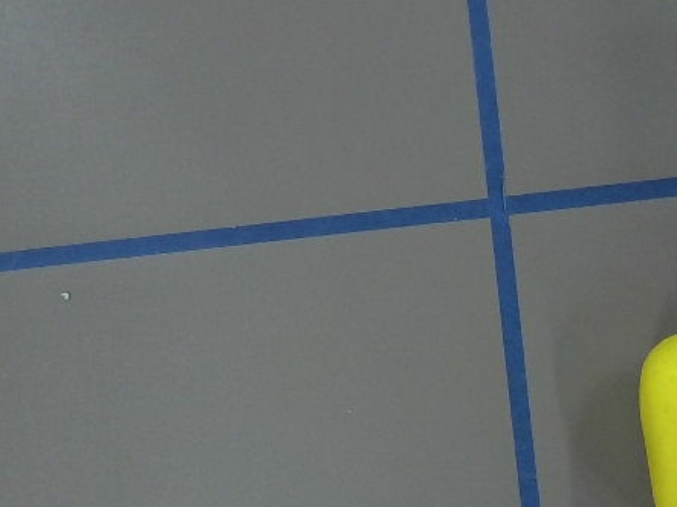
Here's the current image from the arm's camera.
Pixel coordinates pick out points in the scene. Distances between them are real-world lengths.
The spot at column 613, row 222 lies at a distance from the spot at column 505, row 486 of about 5.8in.
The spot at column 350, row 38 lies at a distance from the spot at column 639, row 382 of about 9.2in.
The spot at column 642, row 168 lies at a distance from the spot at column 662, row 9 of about 3.2in.
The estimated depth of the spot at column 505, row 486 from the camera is 14.1in.
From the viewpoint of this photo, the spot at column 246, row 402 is 14.8in away.
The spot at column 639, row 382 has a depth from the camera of 13.9in.
